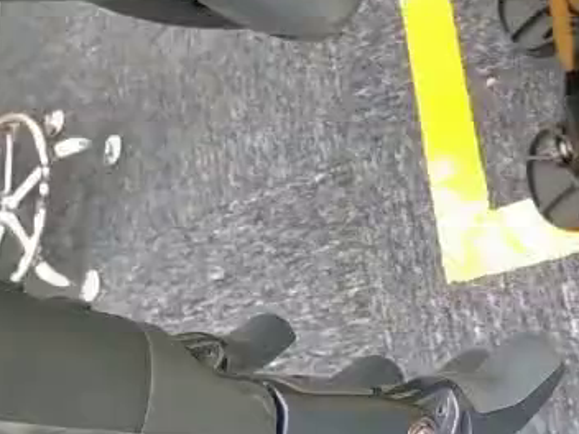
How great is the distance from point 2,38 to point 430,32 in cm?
106.4

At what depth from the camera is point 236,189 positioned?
1.032 metres

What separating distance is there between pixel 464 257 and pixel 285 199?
281 mm

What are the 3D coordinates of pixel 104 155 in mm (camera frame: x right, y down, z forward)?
(-311, -107, 1254)

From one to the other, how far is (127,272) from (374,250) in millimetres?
462

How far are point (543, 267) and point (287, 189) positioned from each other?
37.6 centimetres

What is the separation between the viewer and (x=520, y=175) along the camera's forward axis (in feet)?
2.470

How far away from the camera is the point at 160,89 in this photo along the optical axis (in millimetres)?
1185

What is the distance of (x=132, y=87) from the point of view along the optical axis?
4.060 ft

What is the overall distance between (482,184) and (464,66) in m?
0.148

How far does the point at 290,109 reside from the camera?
99.1cm

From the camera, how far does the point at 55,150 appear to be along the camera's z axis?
1.358 metres

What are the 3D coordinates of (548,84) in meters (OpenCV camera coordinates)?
(0.284, -0.145, 0.748)

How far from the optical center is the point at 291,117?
0.985m

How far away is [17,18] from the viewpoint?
1.544 meters

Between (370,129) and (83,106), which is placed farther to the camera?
(83,106)

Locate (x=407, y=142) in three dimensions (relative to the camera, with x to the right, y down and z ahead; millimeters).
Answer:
(144, -91, 855)

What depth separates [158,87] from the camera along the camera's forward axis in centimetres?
118.9

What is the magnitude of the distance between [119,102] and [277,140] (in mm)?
386

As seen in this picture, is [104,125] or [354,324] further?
[104,125]

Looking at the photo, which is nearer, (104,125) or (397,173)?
(397,173)
